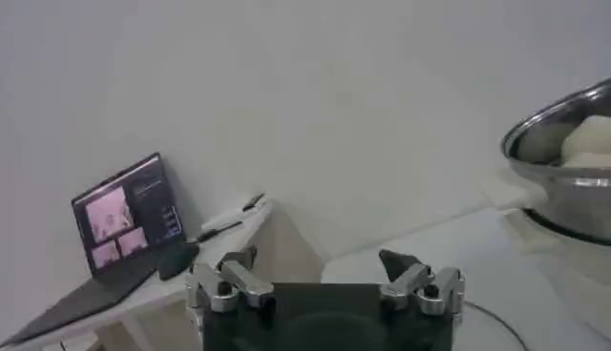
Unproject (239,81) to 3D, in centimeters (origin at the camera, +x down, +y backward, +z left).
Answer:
(-22.8, -76.0, 15.5)

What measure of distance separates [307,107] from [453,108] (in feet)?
1.037

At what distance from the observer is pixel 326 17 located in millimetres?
673

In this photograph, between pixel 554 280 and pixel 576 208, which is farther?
pixel 554 280

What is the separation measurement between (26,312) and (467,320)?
153.8 cm

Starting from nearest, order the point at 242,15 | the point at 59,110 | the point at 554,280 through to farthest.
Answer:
the point at 554,280
the point at 242,15
the point at 59,110

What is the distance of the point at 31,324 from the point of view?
2.473 feet

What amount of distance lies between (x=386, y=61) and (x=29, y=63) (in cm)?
98.4

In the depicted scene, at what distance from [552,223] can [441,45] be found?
45.0 centimetres

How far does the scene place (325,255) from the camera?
82.9 centimetres

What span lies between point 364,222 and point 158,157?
57.4 cm

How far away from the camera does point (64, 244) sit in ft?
3.446

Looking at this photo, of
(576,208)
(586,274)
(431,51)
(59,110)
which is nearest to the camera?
(576,208)

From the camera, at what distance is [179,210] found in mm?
858

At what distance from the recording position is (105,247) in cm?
92.6

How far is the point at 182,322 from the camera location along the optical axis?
980 mm

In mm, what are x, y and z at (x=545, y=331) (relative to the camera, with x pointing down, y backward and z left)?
(190, -383, -296)

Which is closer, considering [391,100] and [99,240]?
[391,100]

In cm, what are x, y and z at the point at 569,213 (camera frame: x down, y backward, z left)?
(3.4, -28.3, -24.1)

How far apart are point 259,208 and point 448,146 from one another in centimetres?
45.2

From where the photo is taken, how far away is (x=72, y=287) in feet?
3.613

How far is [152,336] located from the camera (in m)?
1.020
